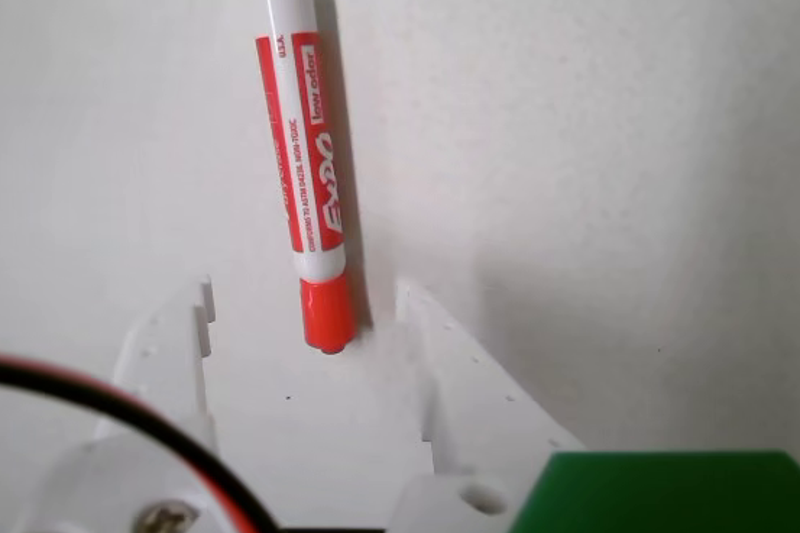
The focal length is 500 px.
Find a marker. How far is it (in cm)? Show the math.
Location: (290, 48)
Edge pixels: (277, 162), (333, 154)
Size in pixels = sqrt((333 - 277)^2 + (162 - 154)^2) = 57 px
Real size: about 1.7 cm
Distance from the camera = focal length * real size / size in pixels = 500 * 1.7 / 57 = 14.9 cm
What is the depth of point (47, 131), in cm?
18.7
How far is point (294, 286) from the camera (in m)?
0.181
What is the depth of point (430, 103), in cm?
14.8
